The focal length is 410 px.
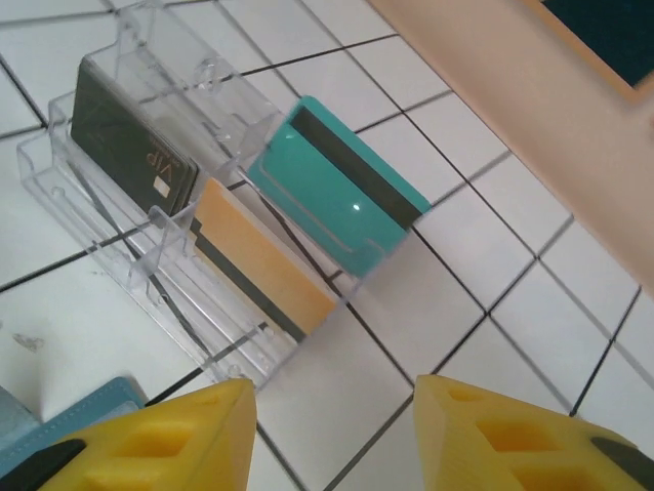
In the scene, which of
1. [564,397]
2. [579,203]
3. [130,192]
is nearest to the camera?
[130,192]

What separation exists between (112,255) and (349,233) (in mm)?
149

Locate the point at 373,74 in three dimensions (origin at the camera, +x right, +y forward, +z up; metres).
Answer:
(0.050, 0.438, 0.185)

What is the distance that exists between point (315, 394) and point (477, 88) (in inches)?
15.92

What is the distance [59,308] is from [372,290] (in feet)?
0.661

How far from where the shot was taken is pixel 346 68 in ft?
1.401

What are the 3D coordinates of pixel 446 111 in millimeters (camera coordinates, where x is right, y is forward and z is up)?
(134, 453, 150)

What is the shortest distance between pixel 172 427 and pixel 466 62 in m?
0.516

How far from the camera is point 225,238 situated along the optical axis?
22.2cm

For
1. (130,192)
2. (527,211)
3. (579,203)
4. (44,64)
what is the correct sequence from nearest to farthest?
(130,192)
(44,64)
(527,211)
(579,203)

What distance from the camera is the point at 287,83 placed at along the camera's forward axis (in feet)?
1.257

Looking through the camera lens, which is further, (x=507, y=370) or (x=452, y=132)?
(x=452, y=132)

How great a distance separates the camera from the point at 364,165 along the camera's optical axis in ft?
0.686

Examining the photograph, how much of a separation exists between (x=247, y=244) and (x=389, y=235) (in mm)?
74

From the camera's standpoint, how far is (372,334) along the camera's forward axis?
11.32 inches

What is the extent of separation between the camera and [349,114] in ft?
1.290

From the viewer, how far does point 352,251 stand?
0.224m

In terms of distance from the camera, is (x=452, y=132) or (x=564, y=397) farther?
(x=452, y=132)

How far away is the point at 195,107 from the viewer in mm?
233

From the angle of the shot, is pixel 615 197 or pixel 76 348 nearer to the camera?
pixel 76 348

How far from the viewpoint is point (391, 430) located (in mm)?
259

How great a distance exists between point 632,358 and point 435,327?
0.698ft

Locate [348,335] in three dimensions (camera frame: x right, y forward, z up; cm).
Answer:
(1.5, 28.1, -6.3)
